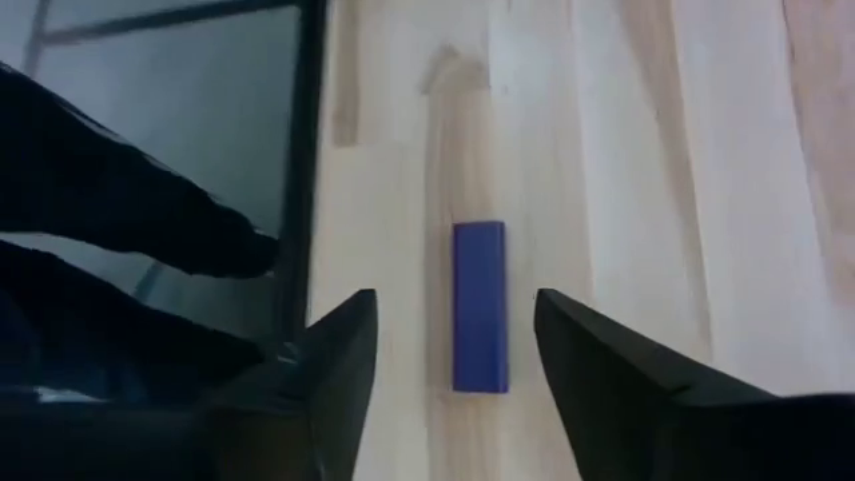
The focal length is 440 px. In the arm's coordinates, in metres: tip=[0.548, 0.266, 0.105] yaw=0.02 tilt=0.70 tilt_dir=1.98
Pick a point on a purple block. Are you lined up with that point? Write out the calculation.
Purple block: at (477, 307)
Going straight down, the gripper lands at: (512, 334)
Offset right in the image ~ -0.014 m
Offset up in the image ~ 0.011 m
Image right, in the arm's axes = (cos(yaw), sin(yaw)) = (cos(0.02), sin(0.02)) = (1.000, 0.020)
Image up, in the arm's axes = (-sin(yaw), cos(yaw)) = (-0.020, 1.000)
Move = offset right * image right + offset up * image up = -0.014 * (1.000, 0.020) + 0.011 * (-0.020, 1.000) = (-0.014, 0.011) m
New position = tip + move = (0.548, 0.266) + (-0.014, 0.011) = (0.534, 0.277) m
Length of the move = sqrt((-0.014)**2 + 0.011**2) = 0.018 m
Lined up (within 0.02 m)? 0.018 < 0.02, so yes
